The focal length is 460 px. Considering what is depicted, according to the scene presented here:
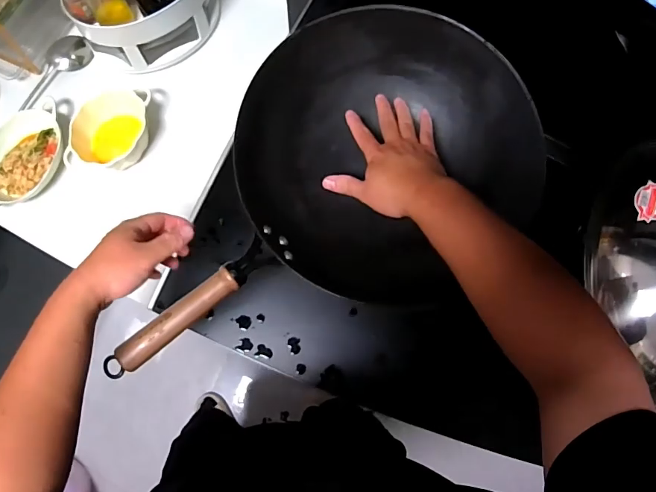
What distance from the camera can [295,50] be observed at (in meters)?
0.523

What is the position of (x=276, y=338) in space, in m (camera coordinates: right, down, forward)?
(-0.069, 0.127, 0.618)

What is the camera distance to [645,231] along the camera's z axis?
1.452ft

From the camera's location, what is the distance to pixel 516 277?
359 millimetres

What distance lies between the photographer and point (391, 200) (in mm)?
458

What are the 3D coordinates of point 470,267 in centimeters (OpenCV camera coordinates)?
(12.4, 2.0, 38.8)

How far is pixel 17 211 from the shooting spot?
2.086 feet

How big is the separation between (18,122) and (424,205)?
68.7 cm

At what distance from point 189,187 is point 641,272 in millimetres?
629

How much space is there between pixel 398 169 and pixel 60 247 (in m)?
0.534

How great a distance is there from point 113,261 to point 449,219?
30.5cm

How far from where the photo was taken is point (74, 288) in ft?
1.132

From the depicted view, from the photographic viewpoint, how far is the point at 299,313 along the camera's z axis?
632 millimetres

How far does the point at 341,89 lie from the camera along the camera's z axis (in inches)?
22.72

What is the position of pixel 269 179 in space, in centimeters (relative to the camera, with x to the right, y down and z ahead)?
(-6.6, -7.6, 51.7)

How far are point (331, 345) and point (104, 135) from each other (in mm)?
477

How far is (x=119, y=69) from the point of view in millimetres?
697
